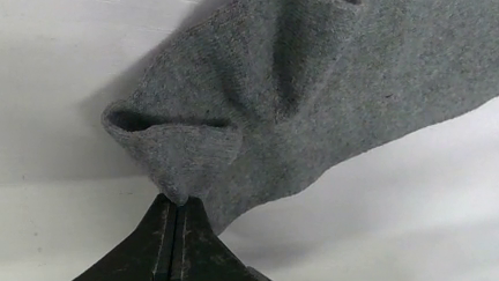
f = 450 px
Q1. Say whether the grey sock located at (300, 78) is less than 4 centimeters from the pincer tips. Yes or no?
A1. No.

